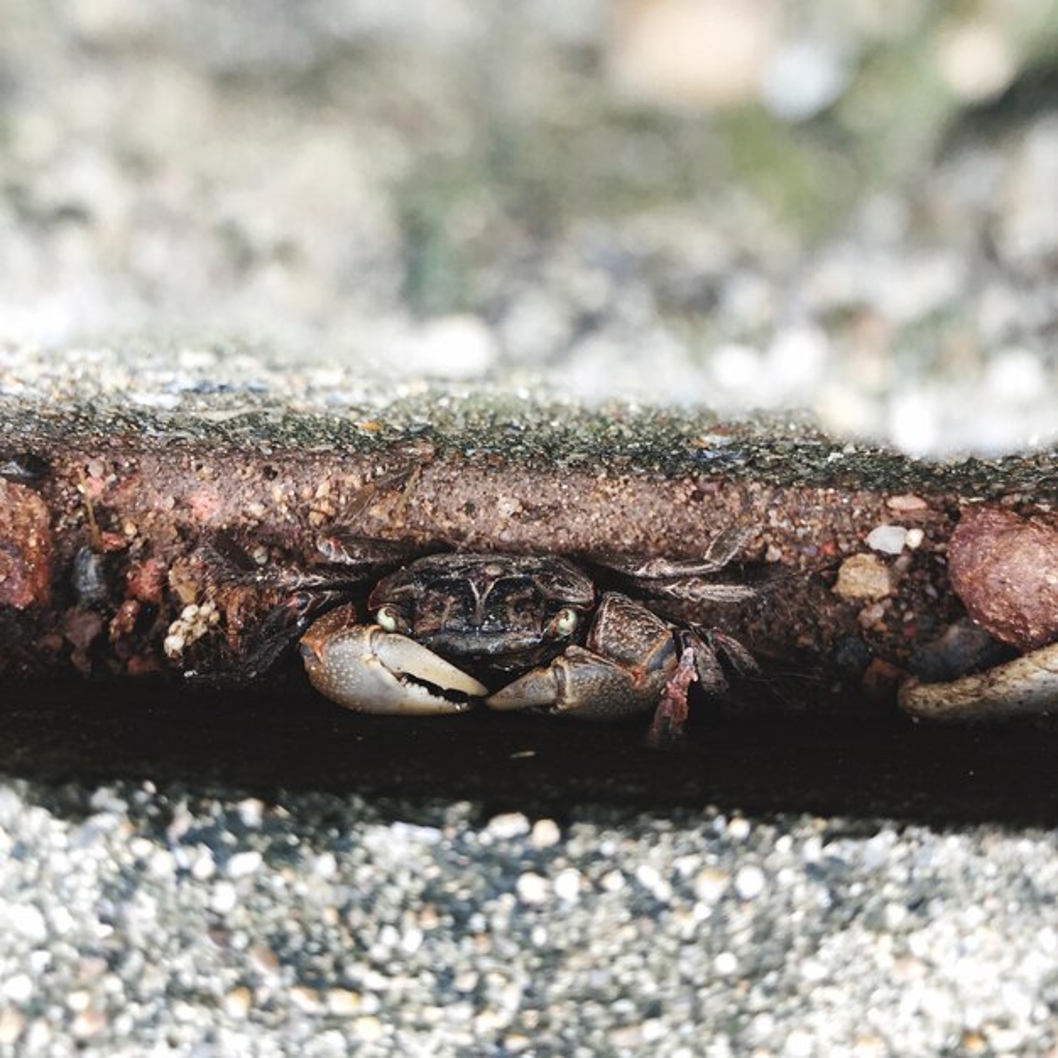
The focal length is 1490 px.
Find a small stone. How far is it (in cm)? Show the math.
Location: (1008, 575)
Edge pixels: (982, 507), (1036, 648)
Apparent span = sqrt((1036 - 982)^2 + (648 - 507)^2) = 151 px
Actual span: about 1.6 cm
Distance = focal length * actual span / apparent span = 1490 * 1.6 / 151 = 15.8 cm
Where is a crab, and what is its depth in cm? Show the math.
Location: (507, 632)
Edge pixels: (264, 627), (756, 663)
Apparent span = sqrt((756 - 264)^2 + (663 - 627)^2) = 493 px
Actual span: about 5.7 cm
Distance = focal length * actual span / apparent span = 1490 * 5.7 / 493 = 17.2 cm
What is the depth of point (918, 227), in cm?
12.6
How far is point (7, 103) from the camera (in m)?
0.123
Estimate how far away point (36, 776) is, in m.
0.143
